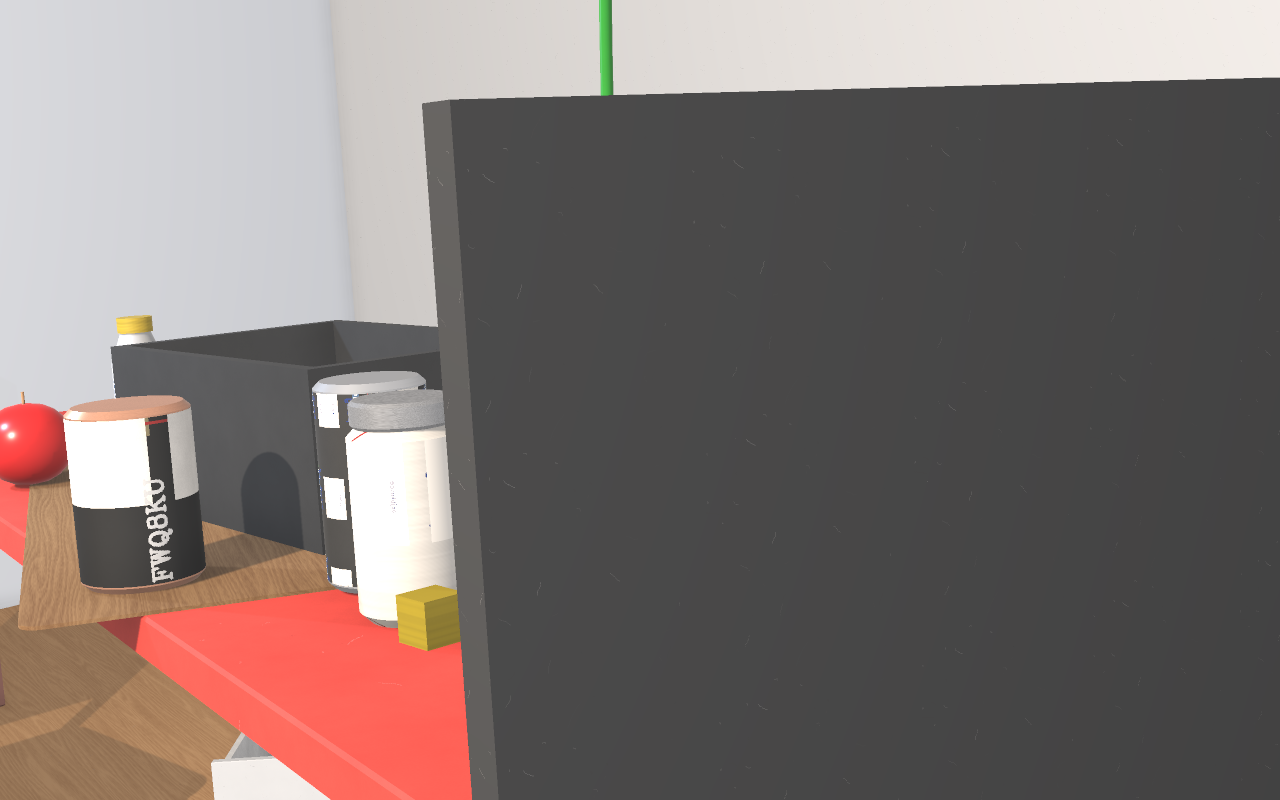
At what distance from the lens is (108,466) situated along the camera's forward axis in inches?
37.40

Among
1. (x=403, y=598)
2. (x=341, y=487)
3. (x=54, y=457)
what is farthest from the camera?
(x=54, y=457)

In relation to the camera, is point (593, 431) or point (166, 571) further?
point (166, 571)

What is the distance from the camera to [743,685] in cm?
59.1

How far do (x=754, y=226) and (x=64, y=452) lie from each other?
0.931 m

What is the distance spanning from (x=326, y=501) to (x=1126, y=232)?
480mm

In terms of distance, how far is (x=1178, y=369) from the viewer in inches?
27.91

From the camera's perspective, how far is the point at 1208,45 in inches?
120.57

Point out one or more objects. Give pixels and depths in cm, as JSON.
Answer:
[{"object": "jar", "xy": [399, 498], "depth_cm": 85.1}]

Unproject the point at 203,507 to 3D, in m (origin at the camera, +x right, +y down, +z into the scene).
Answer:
(-0.313, 0.077, 1.161)

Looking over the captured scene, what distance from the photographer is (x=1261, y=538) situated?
0.752m

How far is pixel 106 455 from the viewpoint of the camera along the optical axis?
949 millimetres

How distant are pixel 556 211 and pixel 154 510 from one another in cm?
51.8

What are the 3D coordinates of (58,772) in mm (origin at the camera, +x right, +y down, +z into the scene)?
(-1089, 698, 3035)

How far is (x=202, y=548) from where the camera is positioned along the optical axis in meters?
0.997

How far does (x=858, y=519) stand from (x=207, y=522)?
2.207 ft

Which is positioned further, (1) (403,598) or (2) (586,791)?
(1) (403,598)

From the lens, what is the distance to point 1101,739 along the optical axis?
70.3 cm
